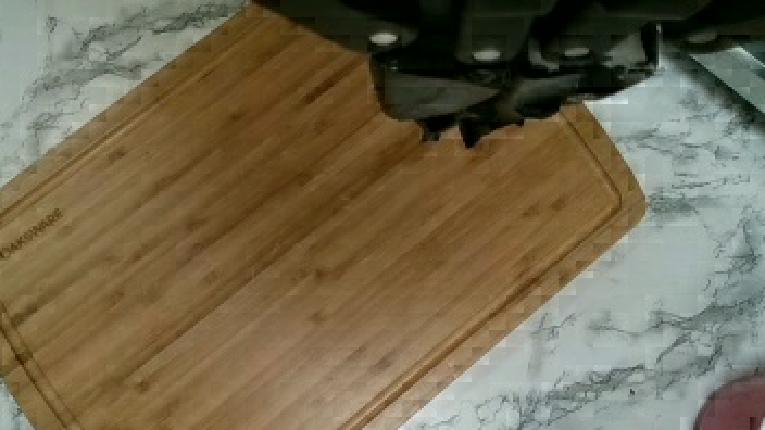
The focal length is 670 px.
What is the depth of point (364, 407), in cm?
43.2
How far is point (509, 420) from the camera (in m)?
0.442
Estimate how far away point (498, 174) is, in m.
0.459
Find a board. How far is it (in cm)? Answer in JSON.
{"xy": [277, 302], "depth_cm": 44.5}
